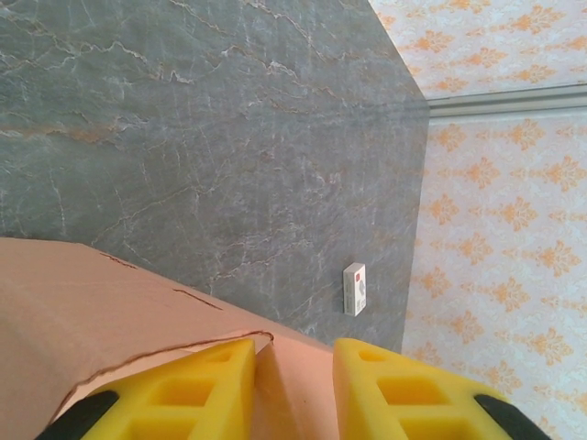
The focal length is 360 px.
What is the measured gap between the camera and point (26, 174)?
0.150m

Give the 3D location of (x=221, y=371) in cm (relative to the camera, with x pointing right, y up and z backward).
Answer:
(-1.3, -3.0, -7.1)

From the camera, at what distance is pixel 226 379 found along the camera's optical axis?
6.8cm

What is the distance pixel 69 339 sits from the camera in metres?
0.072

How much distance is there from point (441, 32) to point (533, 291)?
438 mm

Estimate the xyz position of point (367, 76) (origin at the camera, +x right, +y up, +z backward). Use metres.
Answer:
(0.093, 0.172, -0.427)

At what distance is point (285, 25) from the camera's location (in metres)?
0.287

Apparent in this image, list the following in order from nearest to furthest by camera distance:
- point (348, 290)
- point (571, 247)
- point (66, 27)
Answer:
point (66, 27) < point (348, 290) < point (571, 247)

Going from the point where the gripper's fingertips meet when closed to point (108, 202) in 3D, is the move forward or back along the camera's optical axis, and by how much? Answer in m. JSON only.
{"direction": "forward", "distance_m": 0.087}

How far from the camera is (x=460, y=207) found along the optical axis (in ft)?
2.227

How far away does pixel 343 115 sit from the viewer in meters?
0.383

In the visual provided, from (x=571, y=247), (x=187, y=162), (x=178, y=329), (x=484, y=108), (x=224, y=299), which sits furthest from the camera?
(x=484, y=108)

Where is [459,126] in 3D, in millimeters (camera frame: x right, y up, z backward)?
(332, 182, -697)

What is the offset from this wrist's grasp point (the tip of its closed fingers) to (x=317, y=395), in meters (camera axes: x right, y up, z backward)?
(0.007, -0.012, -0.003)

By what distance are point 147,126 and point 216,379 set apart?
0.162 metres

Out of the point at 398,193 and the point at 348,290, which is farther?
the point at 398,193

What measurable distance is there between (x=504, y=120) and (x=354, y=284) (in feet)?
1.567

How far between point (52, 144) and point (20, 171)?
0.018 metres

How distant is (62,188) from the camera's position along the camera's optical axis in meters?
0.162

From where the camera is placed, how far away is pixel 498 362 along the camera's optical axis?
0.607 metres

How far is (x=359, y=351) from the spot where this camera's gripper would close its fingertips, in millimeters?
20

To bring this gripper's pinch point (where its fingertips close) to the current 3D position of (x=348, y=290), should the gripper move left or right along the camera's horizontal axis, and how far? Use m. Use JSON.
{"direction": "right", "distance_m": 0.068}

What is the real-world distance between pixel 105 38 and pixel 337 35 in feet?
0.827

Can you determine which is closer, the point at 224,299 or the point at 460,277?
the point at 224,299

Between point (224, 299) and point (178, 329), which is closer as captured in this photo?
point (178, 329)

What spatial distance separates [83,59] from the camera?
0.539 ft

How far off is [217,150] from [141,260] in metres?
0.086
